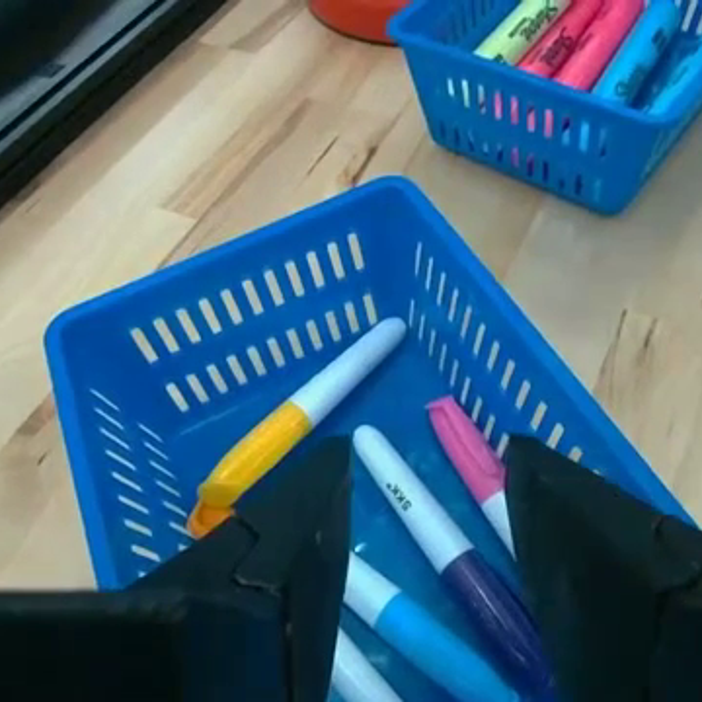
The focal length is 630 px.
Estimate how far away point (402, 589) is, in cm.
17.6
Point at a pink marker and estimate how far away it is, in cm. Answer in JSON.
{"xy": [480, 468], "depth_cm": 18.2}
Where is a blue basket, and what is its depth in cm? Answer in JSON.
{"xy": [593, 168], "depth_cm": 22.9}
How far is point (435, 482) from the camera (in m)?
0.192
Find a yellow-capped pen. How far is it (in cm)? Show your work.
Location: (281, 429)
Opposite edges: (189, 523), (390, 318)
Apparent span = sqrt((390 - 189)**2 + (523 - 318)**2) = 287 px
Physical span ~ 9.1 cm
Depth = focal length * physical span / apparent span = 630 * 9.1 / 287 = 20.0 cm
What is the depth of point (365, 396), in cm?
21.1
